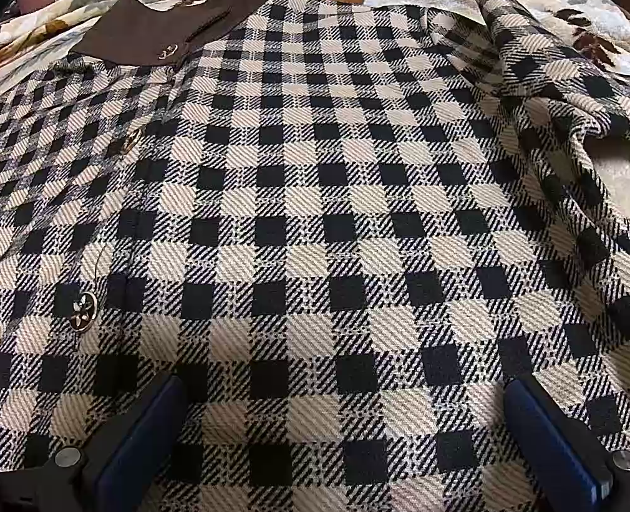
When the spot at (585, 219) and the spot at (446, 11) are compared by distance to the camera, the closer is the spot at (585, 219).
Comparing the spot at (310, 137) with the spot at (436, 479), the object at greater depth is the spot at (310, 137).
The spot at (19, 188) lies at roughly 6.7 inches from the camera.
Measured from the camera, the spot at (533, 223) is 5.5 inches away.
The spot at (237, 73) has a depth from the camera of 8.2 inches.
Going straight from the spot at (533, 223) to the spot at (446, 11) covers 7.9 inches.
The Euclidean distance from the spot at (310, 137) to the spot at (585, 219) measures 5.0 inches.
